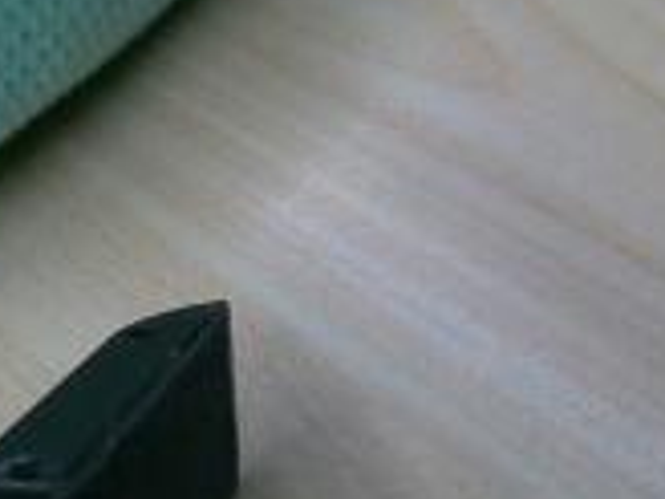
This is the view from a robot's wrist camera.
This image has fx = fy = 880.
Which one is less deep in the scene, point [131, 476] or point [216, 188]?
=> Point [131, 476] sits closer.
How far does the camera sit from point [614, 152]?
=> 12.4 cm or so.
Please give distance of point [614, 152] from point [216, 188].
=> Straight line: 5.7 cm.
